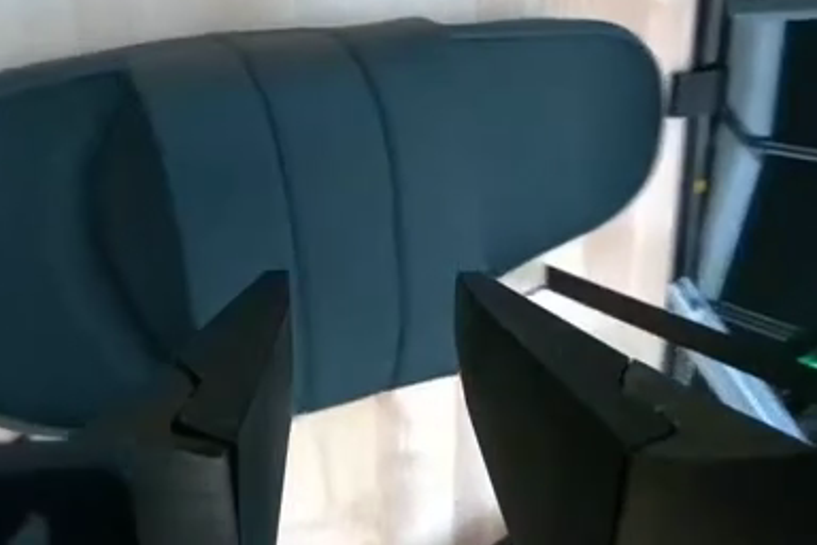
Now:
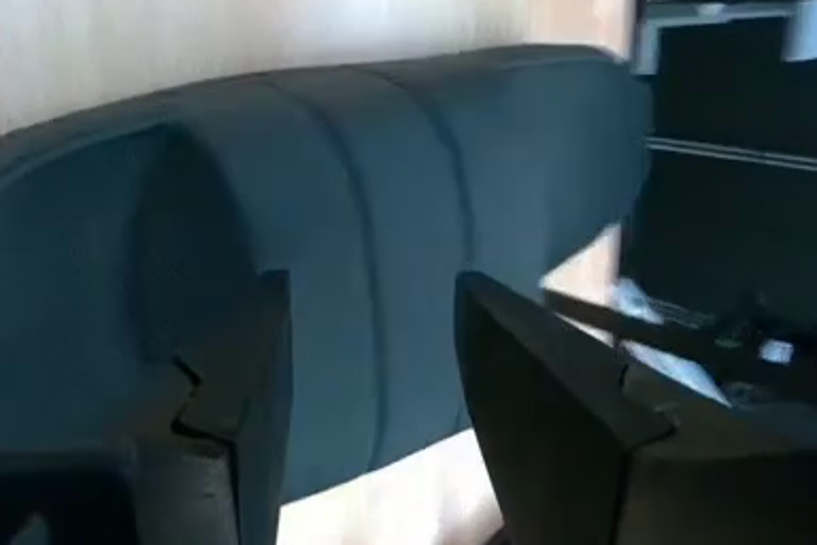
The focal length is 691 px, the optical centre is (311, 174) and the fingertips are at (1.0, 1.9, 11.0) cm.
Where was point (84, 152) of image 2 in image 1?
[30, 93]
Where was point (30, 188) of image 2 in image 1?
out of view
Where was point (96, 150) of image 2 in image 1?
[48, 93]
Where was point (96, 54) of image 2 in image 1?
[74, 8]
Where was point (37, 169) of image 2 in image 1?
out of view
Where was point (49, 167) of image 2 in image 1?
out of view
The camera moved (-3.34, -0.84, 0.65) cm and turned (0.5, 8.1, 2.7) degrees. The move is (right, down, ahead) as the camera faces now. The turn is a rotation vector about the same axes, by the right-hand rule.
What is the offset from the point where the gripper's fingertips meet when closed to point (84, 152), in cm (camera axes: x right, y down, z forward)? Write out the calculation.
In image 1: (30, 93)
Lens distortion: small
Corrected for the turn = (30, 93) rotated by (-0.5, -8.1, -2.7) degrees = (-95, 110)
Shift in x = -95 - 84 = -179 px
Pixels from centre = -95 - 311 = -406 px
Depth = (focal length * move right - pixels from centre * move ahead) / shift = (691 * (-3.34) - (-406) * 0.65) / (-179) = (-2307.94 - (-263.9)) / (-179) = -2044.04 / (-179) = 11.4 cm
Right of the camera = (x - centre x) * depth / focal length = (84 - 311) * 11.4 / 691 = -3.7 cm
Down from the camera = (y - centre y) * depth / focal length = (152 - 174) * 11.4 / 691 = -0.4 cm
Offset = (right, down, depth) - fingertips = (-3.7, -0.4, 11.4) - (1.0, 1.9, 11.0) = (-4.7, -2.3, 0.4) cm
Between the fingers? no
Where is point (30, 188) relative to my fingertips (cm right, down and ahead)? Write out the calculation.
In image 1: out of view, so can't triangulate
Depth by eye: about 11.5 cm
Right of the camera = (x - centre x) * depth / focal length = (30 - 311) * 11.5 / 691 = -4.7 cm
Down from the camera = (y - centre y) * depth / focal length = (188 - 174) * 11.5 / 691 = 0.2 cm
Offset = (right, down, depth) - fingertips = (-4.7, 0.2, 11.5) - (1.0, 1.9, 11.0) = (-5.7, -1.7, 0.5) cm
Between the fingers? no
